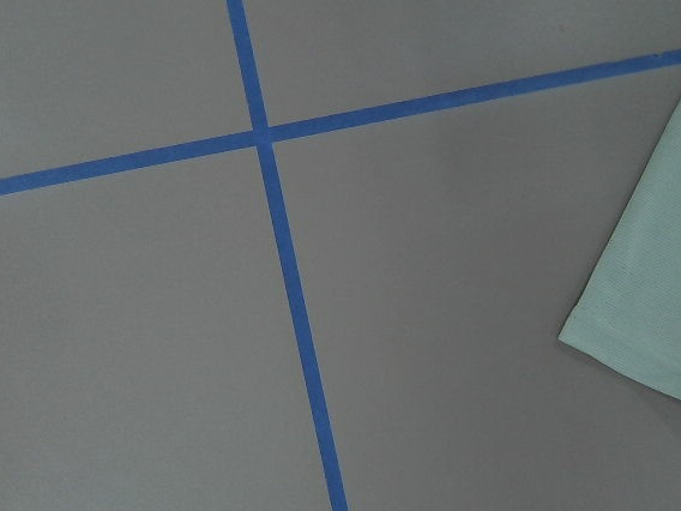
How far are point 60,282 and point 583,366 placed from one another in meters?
0.339

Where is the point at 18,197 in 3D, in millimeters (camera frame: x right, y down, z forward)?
(-198, -36, 340)

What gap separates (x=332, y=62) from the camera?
35.8cm

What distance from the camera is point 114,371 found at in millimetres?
343

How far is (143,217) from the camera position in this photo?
34.6cm

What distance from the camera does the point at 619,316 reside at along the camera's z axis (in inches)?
14.41

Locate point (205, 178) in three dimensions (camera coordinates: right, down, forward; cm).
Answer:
(-8.5, -4.8, 35.0)

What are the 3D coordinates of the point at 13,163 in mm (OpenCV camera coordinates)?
(-201, -56, 340)

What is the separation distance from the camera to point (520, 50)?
0.368m

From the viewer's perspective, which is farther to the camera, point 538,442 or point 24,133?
point 538,442

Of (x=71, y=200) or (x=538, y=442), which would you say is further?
(x=538, y=442)

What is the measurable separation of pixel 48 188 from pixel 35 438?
0.509 ft

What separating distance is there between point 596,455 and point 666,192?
0.588 feet

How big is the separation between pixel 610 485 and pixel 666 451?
0.143 feet

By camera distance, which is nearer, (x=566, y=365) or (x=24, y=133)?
(x=24, y=133)

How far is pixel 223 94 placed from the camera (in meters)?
0.352

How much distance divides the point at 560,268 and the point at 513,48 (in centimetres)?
14.6

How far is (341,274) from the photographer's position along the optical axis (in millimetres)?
355

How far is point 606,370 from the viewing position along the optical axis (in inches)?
14.55

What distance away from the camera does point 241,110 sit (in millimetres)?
352

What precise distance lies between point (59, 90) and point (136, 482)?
0.249 metres
